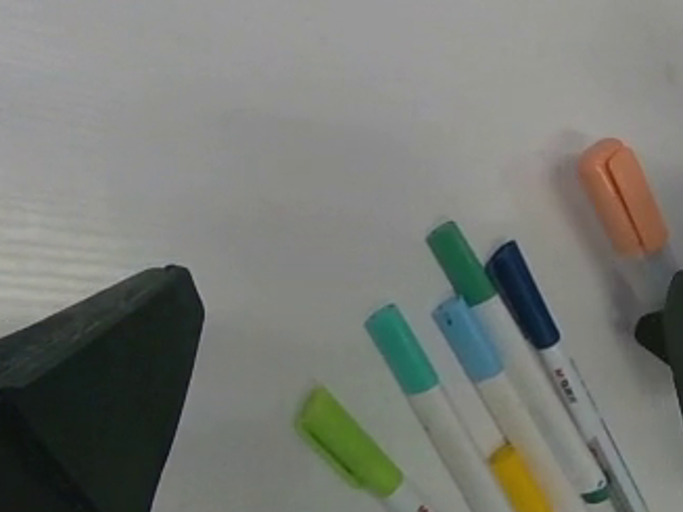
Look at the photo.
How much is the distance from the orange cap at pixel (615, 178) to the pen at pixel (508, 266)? 0.051 metres
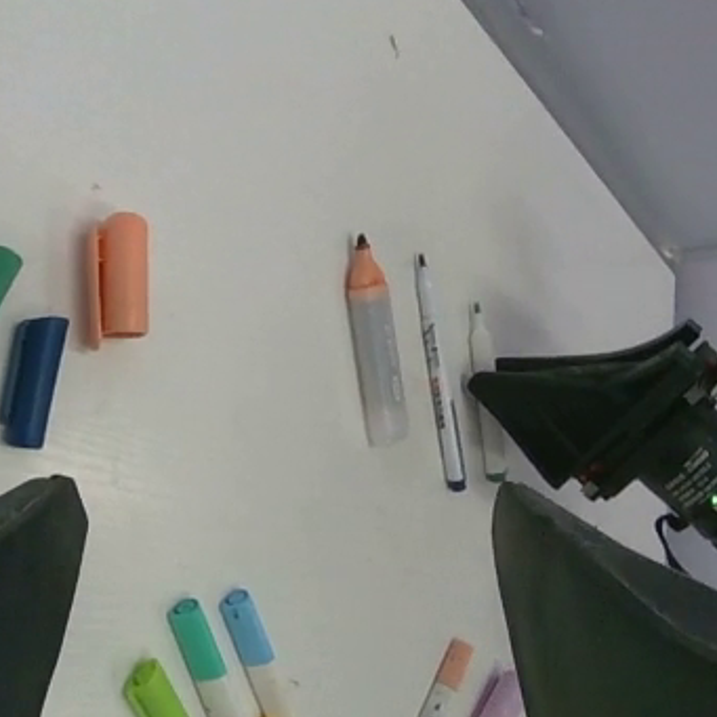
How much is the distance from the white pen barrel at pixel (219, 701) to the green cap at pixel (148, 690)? 0.040 metres
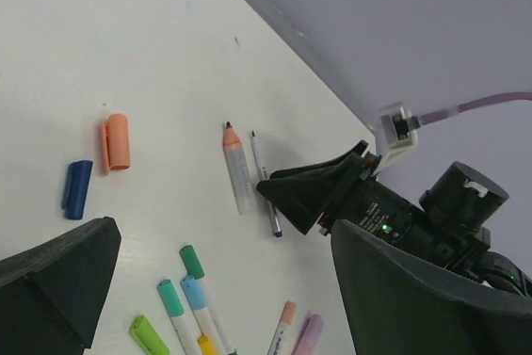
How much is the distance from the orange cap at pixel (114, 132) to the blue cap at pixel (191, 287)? 0.149 metres
